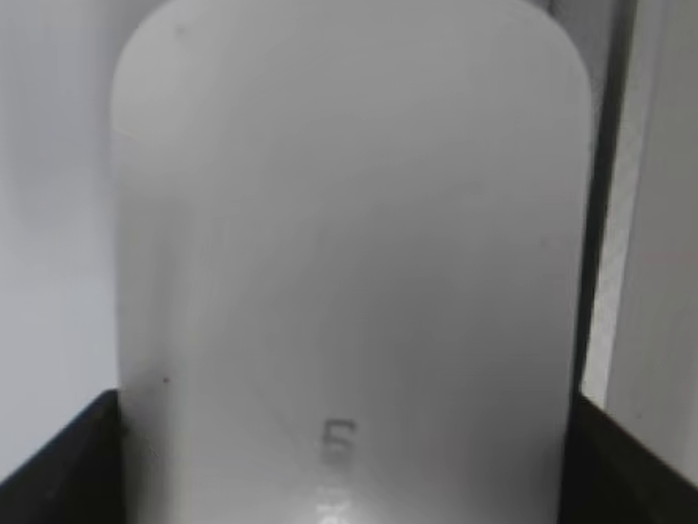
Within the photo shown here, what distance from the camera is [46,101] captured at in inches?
5.76

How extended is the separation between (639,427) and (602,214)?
0.161ft

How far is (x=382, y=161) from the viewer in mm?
97

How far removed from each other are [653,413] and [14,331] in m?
0.135

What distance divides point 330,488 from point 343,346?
0.064ft

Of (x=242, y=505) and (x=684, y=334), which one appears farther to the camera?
(x=684, y=334)

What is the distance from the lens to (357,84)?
0.095 meters

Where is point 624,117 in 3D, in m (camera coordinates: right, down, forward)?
(0.051, -0.027, 0.144)

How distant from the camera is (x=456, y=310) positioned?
0.100m

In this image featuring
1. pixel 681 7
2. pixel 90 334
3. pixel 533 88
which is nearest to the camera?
pixel 533 88

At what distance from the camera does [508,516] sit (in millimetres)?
104

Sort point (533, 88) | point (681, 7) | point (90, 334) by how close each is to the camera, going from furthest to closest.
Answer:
1. point (90, 334)
2. point (681, 7)
3. point (533, 88)

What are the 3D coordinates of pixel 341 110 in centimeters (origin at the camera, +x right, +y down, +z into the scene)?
(-0.1, -1.9, 9.6)

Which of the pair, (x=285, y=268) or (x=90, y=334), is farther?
(x=90, y=334)

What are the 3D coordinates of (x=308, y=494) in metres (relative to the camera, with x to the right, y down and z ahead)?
(-0.005, 0.031, 0.103)

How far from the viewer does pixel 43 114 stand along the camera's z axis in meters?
0.147

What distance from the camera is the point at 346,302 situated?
99 millimetres

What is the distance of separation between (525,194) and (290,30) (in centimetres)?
3.5

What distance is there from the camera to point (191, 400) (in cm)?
10.2

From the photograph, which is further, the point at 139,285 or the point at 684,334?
the point at 684,334

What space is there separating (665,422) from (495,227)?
0.296 ft

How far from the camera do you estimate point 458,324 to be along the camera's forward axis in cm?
10.0
